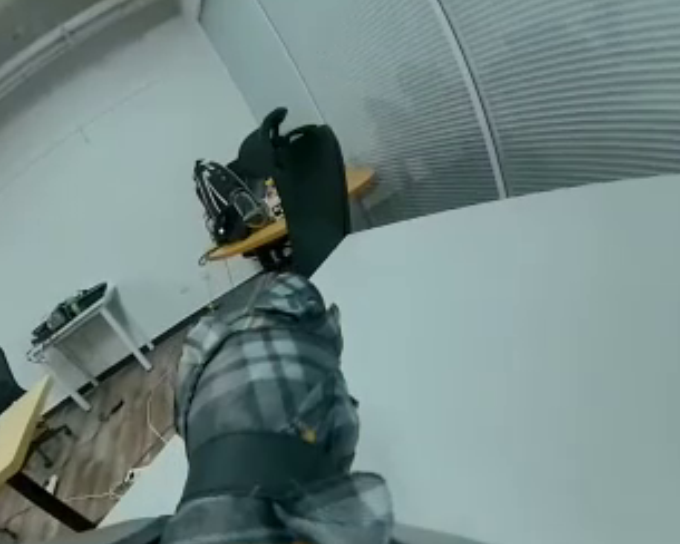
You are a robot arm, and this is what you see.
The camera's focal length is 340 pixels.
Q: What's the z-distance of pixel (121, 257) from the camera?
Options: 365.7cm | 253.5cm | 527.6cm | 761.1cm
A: 253.5cm
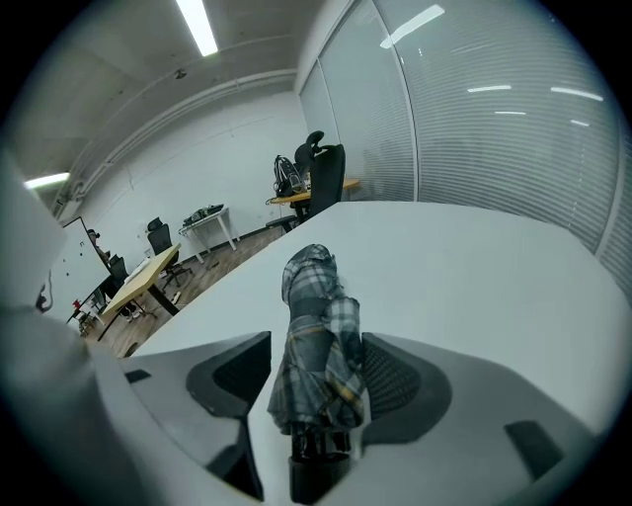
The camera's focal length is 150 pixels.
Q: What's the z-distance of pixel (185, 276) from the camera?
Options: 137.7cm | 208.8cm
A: 208.8cm
